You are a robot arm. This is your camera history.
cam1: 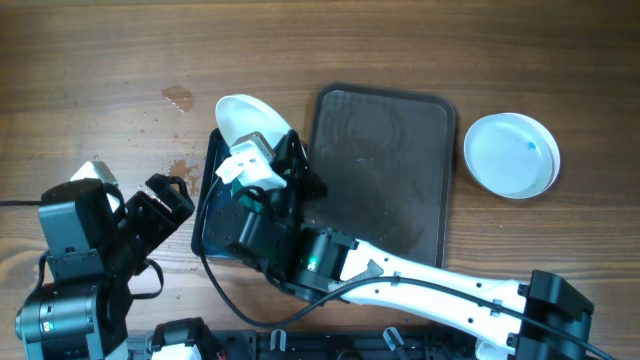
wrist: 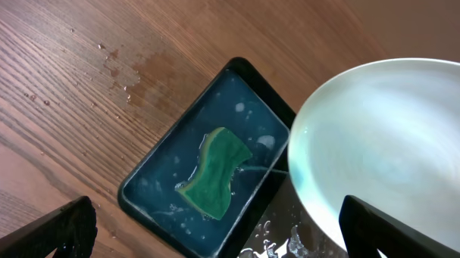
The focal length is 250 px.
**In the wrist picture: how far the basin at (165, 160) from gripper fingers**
Around 26.0 cm, I'd say.

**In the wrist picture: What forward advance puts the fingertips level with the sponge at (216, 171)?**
22.9 cm ahead.

